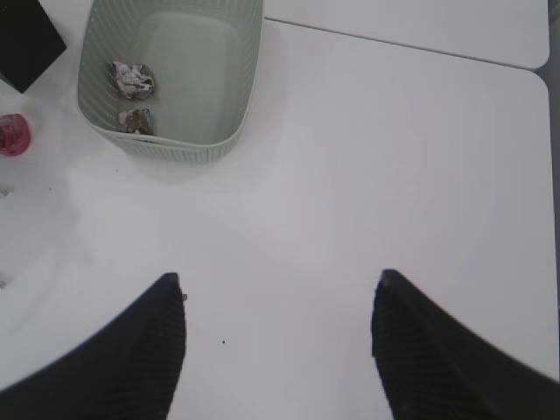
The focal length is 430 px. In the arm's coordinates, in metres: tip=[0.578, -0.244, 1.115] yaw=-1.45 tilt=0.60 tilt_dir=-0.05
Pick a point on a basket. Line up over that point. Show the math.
Basket: at (199, 45)
Going straight down, the gripper lands at: (233, 269)
Gap right in the picture ~ -0.041 m
Gap up in the picture ~ 0.256 m
Picture right, in the arm's axes = (cos(yaw), sin(yaw)) = (cos(-1.45), sin(-1.45)) = (0.121, -0.993)
Picture up, in the arm's axes = (-sin(yaw), cos(yaw)) = (0.993, 0.121)
Move = gap right * picture right + gap up * picture up = -0.041 * (0.121, -0.993) + 0.256 * (0.993, 0.121) = (0.249, 0.072) m
New position = tip + move = (0.578, -0.244) + (0.249, 0.072) = (0.827, -0.172) m
Distance to move = sqrt(0.249**2 + 0.072**2) = 0.259 m
Lined up to begin with (within 0.02 m)? 0.259 >= 0.02, so no
